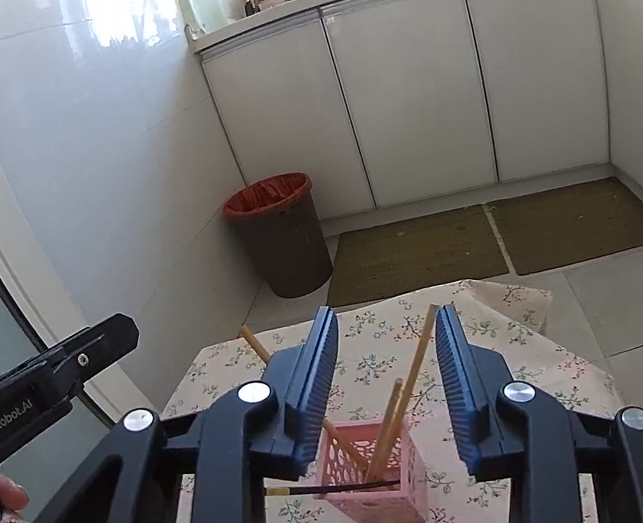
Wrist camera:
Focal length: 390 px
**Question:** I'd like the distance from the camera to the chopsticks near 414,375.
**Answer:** 0.299 metres

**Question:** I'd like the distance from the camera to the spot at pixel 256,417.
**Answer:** 0.083 metres

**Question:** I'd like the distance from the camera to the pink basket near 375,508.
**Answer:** 0.291 metres

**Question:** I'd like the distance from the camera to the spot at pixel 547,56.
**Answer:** 0.871 metres

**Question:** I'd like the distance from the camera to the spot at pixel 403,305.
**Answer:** 0.561 metres

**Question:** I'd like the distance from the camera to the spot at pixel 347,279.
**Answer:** 1.145 metres

